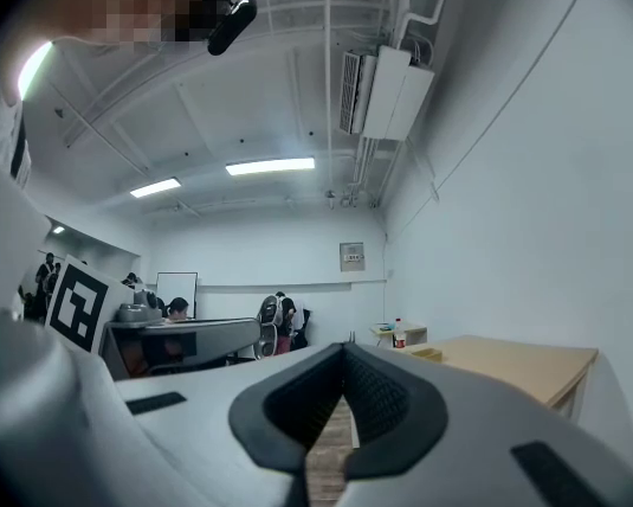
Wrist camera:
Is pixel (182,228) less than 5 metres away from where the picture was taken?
Yep.
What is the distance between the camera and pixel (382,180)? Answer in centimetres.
Roughly 293.1 centimetres.
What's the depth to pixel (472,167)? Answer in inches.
Roughly 38.6 inches.
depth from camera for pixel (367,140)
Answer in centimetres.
Roughly 206.7 centimetres.
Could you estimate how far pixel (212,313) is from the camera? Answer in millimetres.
Roughly 3343 millimetres.
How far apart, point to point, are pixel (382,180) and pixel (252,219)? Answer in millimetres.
Roughly 2676 millimetres.
